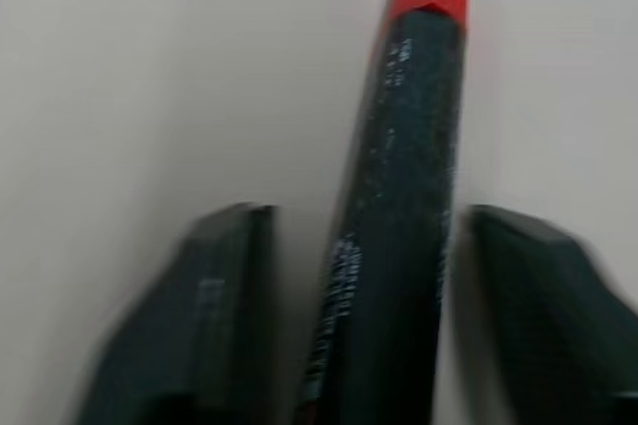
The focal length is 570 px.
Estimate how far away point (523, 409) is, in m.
0.07
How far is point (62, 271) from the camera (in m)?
0.10
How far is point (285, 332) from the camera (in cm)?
9.2
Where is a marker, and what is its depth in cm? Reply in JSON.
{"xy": [392, 238], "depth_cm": 8.4}
